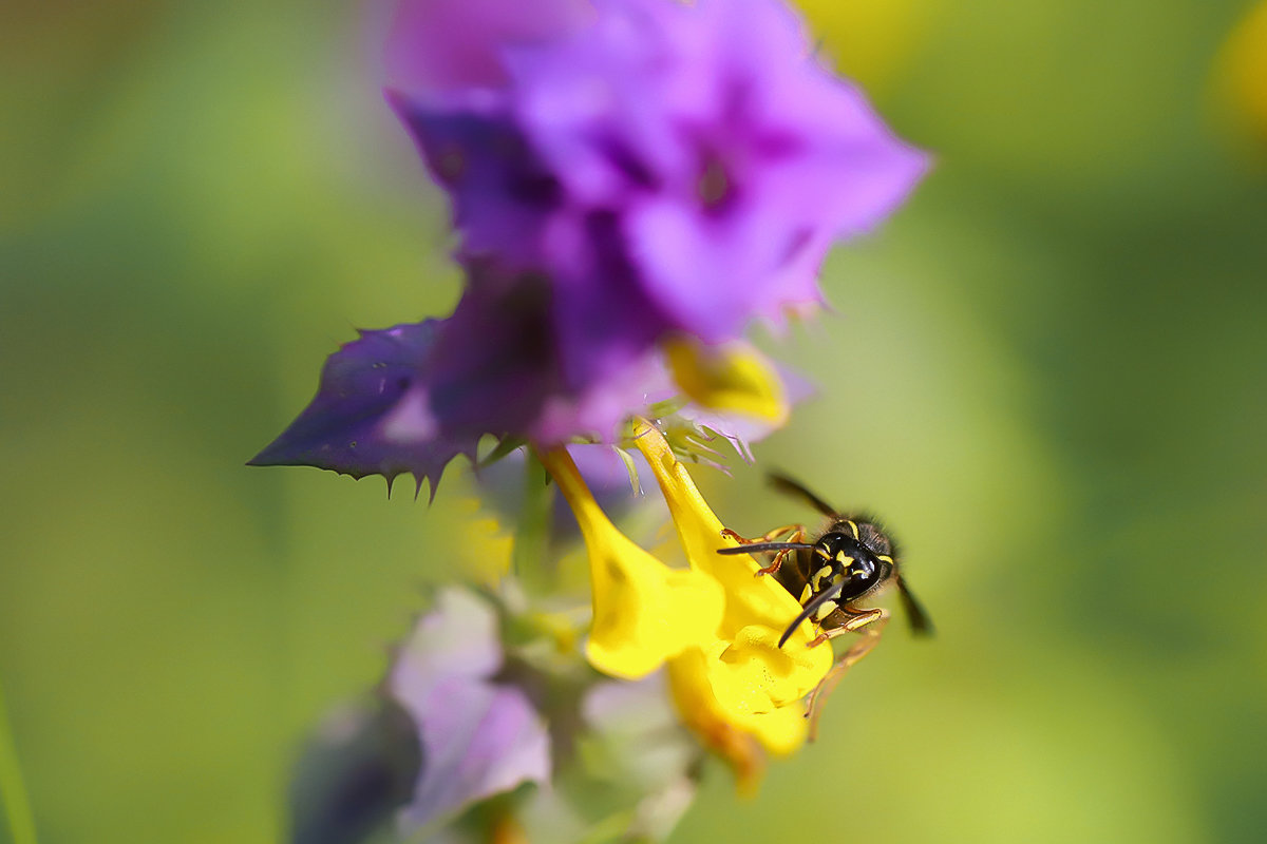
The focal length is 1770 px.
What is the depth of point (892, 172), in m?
0.07
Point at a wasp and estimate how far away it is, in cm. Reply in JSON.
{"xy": [834, 581], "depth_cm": 9.9}
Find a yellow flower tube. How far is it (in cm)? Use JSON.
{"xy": [742, 630], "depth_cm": 8.6}
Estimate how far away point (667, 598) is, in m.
0.08
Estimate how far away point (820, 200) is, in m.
0.07
